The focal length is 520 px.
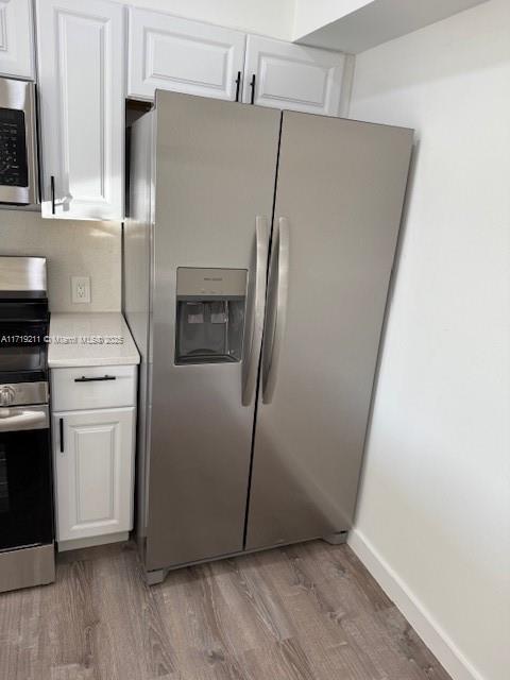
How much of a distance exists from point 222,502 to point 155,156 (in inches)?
50.6

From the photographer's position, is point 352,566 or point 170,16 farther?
point 352,566

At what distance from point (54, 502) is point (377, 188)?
167 cm

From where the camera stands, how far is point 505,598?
1.55 metres

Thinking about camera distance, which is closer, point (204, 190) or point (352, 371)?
point (204, 190)

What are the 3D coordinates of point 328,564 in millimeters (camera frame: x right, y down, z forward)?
(318, 967, 2221)

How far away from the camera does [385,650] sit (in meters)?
1.83

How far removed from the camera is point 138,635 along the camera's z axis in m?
1.80

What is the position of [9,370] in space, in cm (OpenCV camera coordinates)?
(-82, 10, 172)

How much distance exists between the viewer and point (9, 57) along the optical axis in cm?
171

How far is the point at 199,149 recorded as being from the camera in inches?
62.4

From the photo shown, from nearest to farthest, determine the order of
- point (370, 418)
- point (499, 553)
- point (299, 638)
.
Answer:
point (499, 553), point (299, 638), point (370, 418)

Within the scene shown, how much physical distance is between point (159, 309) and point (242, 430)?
57 centimetres

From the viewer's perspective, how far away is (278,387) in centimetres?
194

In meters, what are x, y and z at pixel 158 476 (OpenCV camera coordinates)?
(-0.35, 0.50, 1.88)

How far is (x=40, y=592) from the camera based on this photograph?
195 cm

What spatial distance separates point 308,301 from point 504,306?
2.12 ft

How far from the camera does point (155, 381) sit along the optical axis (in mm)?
1771

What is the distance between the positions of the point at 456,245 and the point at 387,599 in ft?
4.58

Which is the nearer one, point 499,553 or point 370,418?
point 499,553

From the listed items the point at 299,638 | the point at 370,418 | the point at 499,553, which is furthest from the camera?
the point at 370,418

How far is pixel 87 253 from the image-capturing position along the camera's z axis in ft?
7.75

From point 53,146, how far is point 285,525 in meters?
1.73
